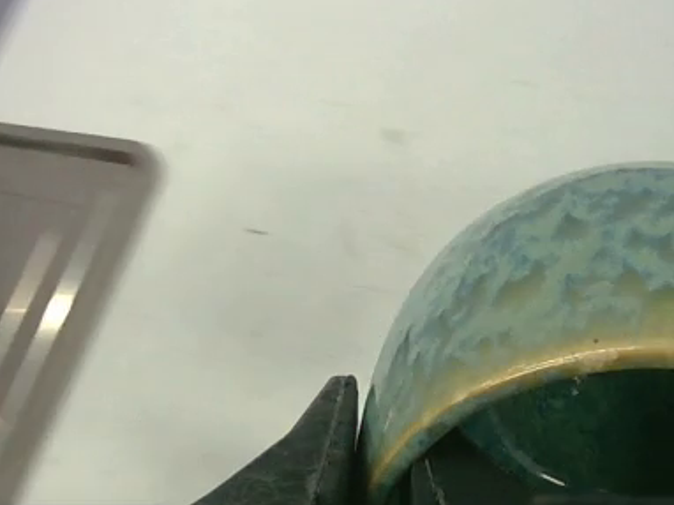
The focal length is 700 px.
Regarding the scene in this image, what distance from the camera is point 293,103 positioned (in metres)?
0.59

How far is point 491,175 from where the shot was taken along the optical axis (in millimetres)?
490

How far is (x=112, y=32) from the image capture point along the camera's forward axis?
2.351 ft

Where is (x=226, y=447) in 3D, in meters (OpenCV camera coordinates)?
(-0.076, 0.134, 0.477)

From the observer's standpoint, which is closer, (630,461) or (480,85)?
(630,461)

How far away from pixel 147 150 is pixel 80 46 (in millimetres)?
180

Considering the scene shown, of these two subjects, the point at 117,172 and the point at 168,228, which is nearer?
the point at 168,228

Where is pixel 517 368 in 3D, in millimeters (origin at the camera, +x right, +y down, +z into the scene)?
(22, 14, 83)

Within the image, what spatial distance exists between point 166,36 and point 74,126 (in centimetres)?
12.0

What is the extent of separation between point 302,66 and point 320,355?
0.850 ft

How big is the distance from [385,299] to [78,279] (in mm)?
271

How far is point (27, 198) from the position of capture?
2.152 feet

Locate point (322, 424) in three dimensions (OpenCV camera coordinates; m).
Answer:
(-0.002, 0.028, 0.111)

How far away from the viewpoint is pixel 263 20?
644mm

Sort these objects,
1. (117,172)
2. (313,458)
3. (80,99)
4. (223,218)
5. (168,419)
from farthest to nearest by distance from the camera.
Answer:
1. (80,99)
2. (117,172)
3. (223,218)
4. (168,419)
5. (313,458)

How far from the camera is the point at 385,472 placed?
0.10m

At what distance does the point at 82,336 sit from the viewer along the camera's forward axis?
1.851 ft

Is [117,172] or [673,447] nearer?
[673,447]

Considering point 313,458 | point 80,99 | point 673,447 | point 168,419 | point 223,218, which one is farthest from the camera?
point 80,99

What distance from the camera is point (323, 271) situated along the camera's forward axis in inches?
19.99

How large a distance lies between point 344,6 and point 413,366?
56.0 centimetres

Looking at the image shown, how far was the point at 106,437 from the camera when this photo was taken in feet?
1.70
